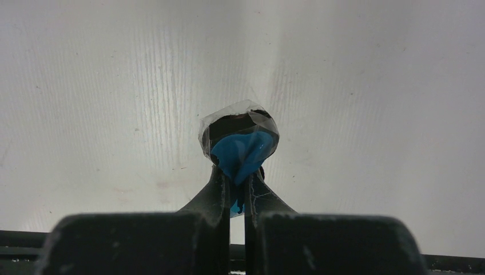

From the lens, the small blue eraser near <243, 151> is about 0.113 metres away.
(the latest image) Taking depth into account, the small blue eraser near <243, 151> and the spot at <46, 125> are 0.260 metres apart.
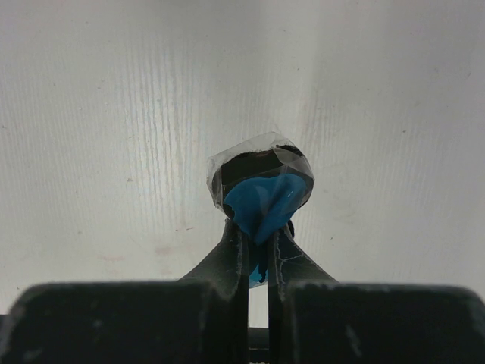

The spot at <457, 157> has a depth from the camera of 0.258 metres.
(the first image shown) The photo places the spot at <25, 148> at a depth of 0.274 metres.
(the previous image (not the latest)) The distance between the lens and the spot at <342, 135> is 0.269 metres.
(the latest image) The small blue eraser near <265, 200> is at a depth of 0.112 metres.
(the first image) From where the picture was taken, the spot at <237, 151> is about 0.112 metres away.
